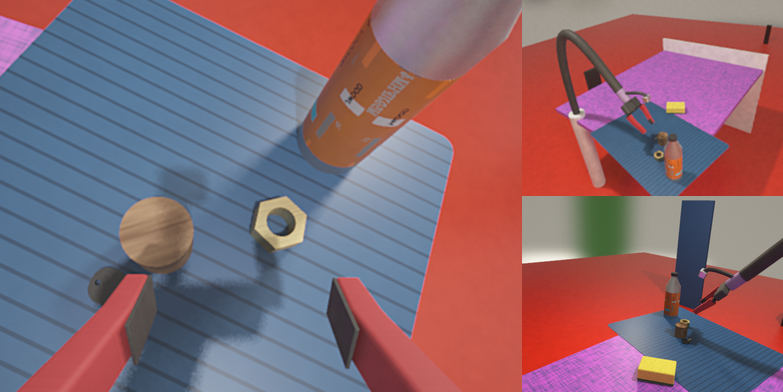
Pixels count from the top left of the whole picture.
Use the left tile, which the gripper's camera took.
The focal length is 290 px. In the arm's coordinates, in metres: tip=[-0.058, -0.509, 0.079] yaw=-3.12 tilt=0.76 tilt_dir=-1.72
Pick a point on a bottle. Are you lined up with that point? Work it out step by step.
Bottle: pixel (408, 59)
Going straight down, the gripper lands at: (216, 299)
Gap right in the image ≈ 0.085 m
Gap up in the image ≈ 0.120 m
Image right, in the arm's axes = (cos(yaw), sin(yaw)) = (cos(-3.12), sin(-3.12)) = (-1.000, -0.022)
Image up, in the arm's axes = (-sin(yaw), cos(yaw)) = (0.022, -1.000)
Move = gap right × image right + gap up × image up = 0.085 × (-1.000, -0.022) + 0.120 × (0.022, -1.000) = (-0.082, -0.122) m
Goal = tip + move = (-0.058, -0.509) + (-0.082, -0.122) = (-0.140, -0.631) m
Distance to move = √((-0.082)² + (-0.122)²) = 0.147 m
Lined up (within 0.02 m)? 0.147 ≥ 0.02, so no
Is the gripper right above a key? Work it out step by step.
Key: pixel (106, 284)
Going straight down, the gripper lands at: (216, 299)
Gap right in the image ≈ -0.082 m
Gap up in the image ≈ 0.009 m
Image right, in the arm's axes = (cos(yaw), sin(yaw)) = (cos(-3.12), sin(-3.12)) = (-1.000, -0.022)
Image up, in the arm's axes = (-sin(yaw), cos(yaw)) = (0.022, -1.000)
Move = gap right × image right + gap up × image up = -0.082 × (-1.000, -0.022) + 0.009 × (0.022, -1.000) = (0.082, -0.007) m
Goal = tip + move = (-0.058, -0.509) + (0.082, -0.007) = (0.024, -0.516) m
Distance to move = √(0.082² + (-0.007)²) = 0.082 m
Lined up (within 0.02 m)? 0.082 ≥ 0.02, so no
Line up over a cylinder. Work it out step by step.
Cylinder: pixel (157, 235)
Going straight down, the gripper lands at: (216, 299)
Gap right in the image ≈ -0.044 m
Gap up in the image ≈ 0.038 m
Image right, in the arm's axes = (cos(yaw), sin(yaw)) = (cos(-3.12), sin(-3.12)) = (-1.000, -0.022)
Image up, in the arm's axes = (-sin(yaw), cos(yaw)) = (0.022, -1.000)
Move = gap right × image right + gap up × image up = -0.044 × (-1.000, -0.022) + 0.038 × (0.022, -1.000) = (0.045, -0.037) m
Goal = tip + move = (-0.058, -0.509) + (0.045, -0.037) = (-0.013, -0.546) m
Distance to move = √(0.045² + (-0.037)²) = 0.058 m
Lined up to begin with (within 0.02 m)? 0.058 ≥ 0.02, so no
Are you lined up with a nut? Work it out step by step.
Nut: pixel (290, 217)
Going straight down, the gripper lands at: (216, 299)
Gap right in the image ≈ 0.056 m
Gap up in the image ≈ 0.066 m
Image right, in the arm's axes = (cos(yaw), sin(yaw)) = (cos(-3.12), sin(-3.12)) = (-1.000, -0.022)
Image up, in the arm's axes = (-sin(yaw), cos(yaw)) = (0.022, -1.000)
Move = gap right × image right + gap up × image up = 0.056 × (-1.000, -0.022) + 0.066 × (0.022, -1.000) = (-0.055, -0.067) m
Goal = tip + move = (-0.058, -0.509) + (-0.055, -0.067) = (-0.113, -0.576) m
Distance to move = √((-0.055)² + (-0.067)²) = 0.087 m
Lined up (within 0.02 m)? 0.087 ≥ 0.02, so no
